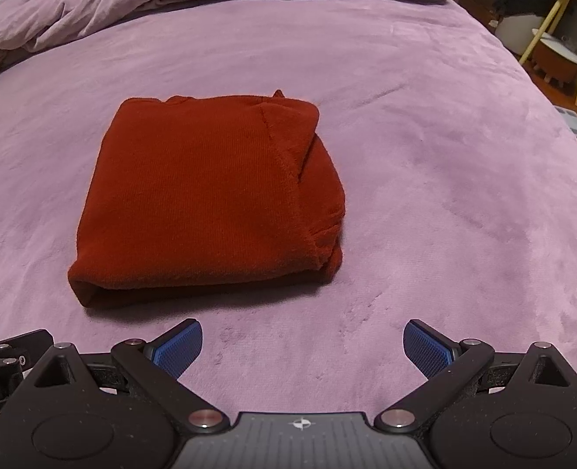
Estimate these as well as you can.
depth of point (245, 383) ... 20.6 cm.
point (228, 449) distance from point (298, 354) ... 17.6 cm.
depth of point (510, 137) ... 34.2 cm.
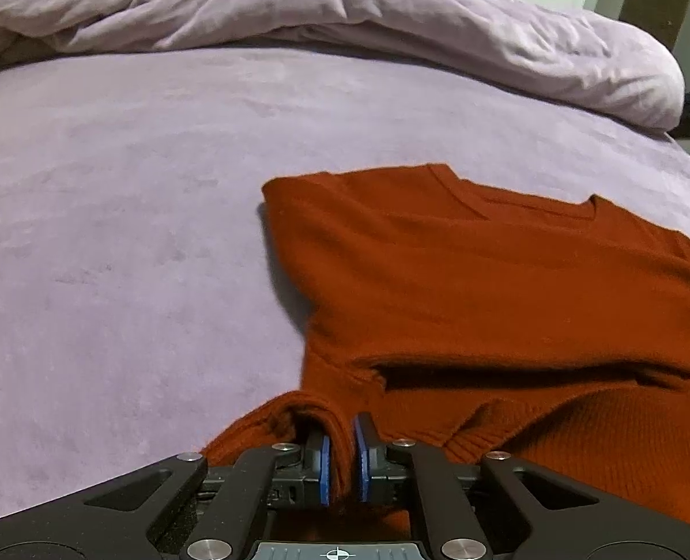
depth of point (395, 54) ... 69.0 cm.
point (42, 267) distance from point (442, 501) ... 28.2 cm.
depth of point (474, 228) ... 29.2 cm.
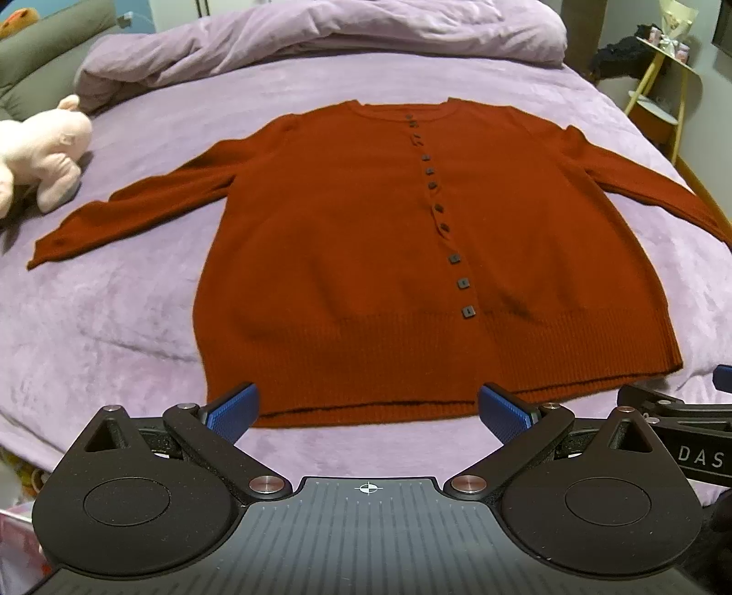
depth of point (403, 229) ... 32.3 cm.
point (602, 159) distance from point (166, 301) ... 63.0 cm.
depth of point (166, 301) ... 30.2 cm.
